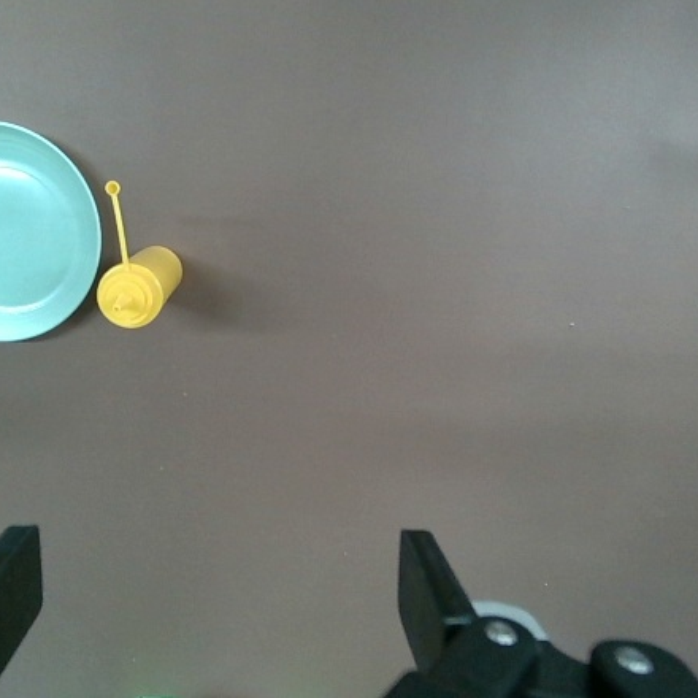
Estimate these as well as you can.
Input: Is the yellow squeeze bottle positioned less than 0.17 metres from the arm's fingertips? Reply YES or NO.
Output: NO
